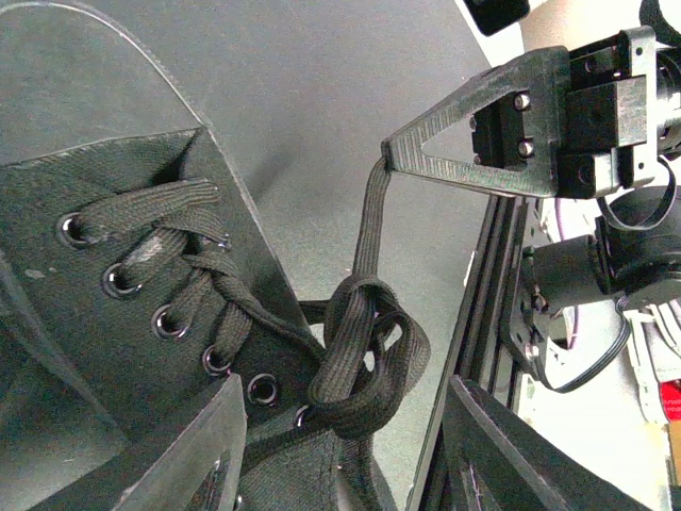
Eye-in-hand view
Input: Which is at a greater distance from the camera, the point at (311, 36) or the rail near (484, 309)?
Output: The rail near (484, 309) is the farther one.
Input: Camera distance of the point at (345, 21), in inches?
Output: Roughly 12.1 in.
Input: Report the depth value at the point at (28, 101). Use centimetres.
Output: That's 10.3 cm.
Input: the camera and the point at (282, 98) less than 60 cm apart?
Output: Yep
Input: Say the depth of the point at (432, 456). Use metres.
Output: I'd say 0.250 m.
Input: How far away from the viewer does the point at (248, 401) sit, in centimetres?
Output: About 11.9 cm.
